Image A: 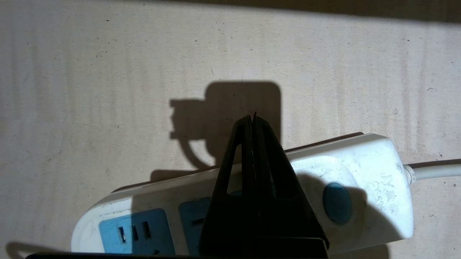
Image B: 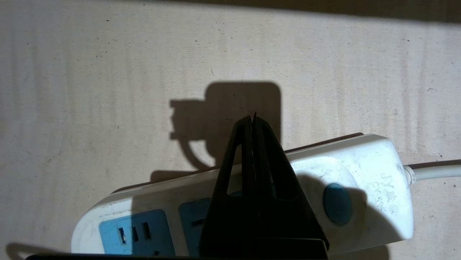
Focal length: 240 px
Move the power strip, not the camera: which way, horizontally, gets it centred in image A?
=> left
